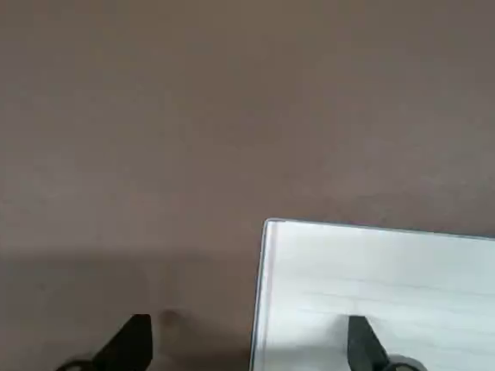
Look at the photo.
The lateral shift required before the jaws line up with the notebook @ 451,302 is 9cm right.
